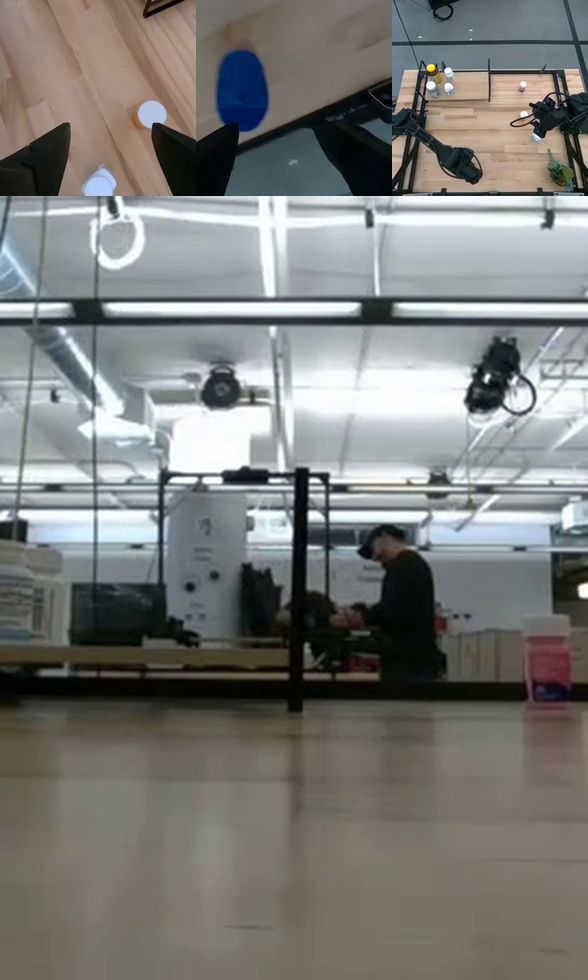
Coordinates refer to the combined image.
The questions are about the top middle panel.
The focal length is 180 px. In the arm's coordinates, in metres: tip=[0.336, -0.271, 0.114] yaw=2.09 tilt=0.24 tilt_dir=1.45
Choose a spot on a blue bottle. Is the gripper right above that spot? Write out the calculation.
Blue bottle: pixel (242, 90)
Spot straight below the gripper: (259, 68)
Offset right in the image: about -0.024 m
Offset up in the image: about 0.011 m, ignoring height (the point only appears below the landing spot because of the viewpoint)
Image right, in the arm's axes = (cos(yaw), sin(yaw)) = (cos(2.09), sin(2.09)) = (-0.496, 0.868)
Image up, in the arm's axes = (-sin(yaw), cos(yaw)) = (-0.868, -0.496)
Move = offset right * image right + offset up * image up = -0.024 * (-0.496, 0.868) + 0.011 * (-0.868, -0.496) = (0.002, -0.026) m
New position = tip + move = (0.336, -0.271) + (0.002, -0.026) = (0.338, -0.297) m
Distance to move = sqrt(0.002^2 + (-0.026)^2) = 0.026 m
Lined up (within 0.02 m)? 0.026 >= 0.02, so no
